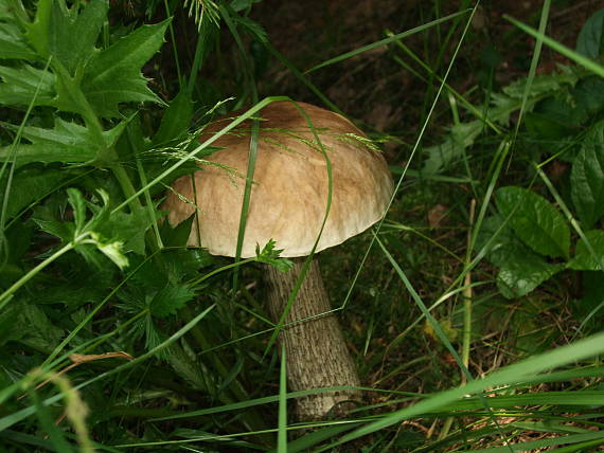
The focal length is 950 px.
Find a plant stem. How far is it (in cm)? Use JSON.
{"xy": [467, 299], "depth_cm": 51.6}
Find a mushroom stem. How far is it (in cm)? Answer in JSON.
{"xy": [312, 341], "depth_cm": 47.9}
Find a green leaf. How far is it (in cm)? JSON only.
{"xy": [122, 71], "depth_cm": 36.6}
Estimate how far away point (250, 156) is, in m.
0.40
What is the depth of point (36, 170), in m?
0.37
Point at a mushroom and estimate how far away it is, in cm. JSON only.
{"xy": [292, 224], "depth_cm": 40.0}
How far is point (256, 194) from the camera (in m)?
0.40
